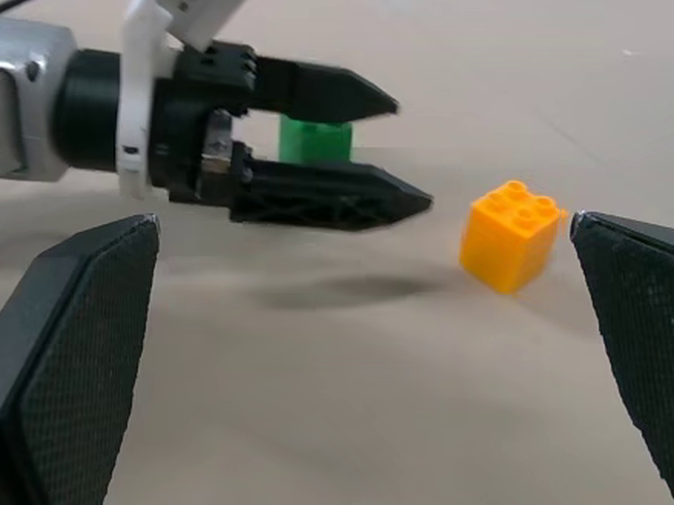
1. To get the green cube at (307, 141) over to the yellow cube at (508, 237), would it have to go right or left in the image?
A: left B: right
B: right
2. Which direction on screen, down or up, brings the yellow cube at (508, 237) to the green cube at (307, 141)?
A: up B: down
A: up
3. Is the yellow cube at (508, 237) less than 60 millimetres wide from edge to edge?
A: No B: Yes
B: Yes
